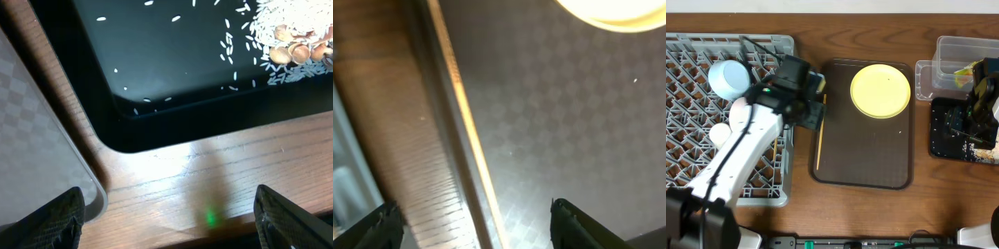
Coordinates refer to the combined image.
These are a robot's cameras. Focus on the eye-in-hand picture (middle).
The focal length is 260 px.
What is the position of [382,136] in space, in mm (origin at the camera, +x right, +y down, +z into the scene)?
(-97, 10, 204)

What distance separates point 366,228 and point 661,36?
28.1cm

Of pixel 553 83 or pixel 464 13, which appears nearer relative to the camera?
pixel 464 13

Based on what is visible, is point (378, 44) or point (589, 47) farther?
point (589, 47)

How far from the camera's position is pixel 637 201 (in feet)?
0.873

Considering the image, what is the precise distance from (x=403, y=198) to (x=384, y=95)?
89 mm

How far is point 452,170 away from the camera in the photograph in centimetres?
22.1

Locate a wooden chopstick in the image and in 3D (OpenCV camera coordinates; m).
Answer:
(467, 118), at (-0.028, -0.005, 0.217)

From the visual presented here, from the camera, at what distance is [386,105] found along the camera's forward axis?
0.202 m

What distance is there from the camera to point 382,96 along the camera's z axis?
0.200 meters

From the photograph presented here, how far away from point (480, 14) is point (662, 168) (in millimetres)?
227

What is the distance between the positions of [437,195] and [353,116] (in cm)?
9.7

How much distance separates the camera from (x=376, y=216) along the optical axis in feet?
0.244

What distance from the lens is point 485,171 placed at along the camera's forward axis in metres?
0.227

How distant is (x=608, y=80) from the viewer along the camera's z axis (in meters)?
0.243

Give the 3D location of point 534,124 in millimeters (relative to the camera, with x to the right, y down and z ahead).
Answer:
(29, 0, 232)

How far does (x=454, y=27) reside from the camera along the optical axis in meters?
0.206
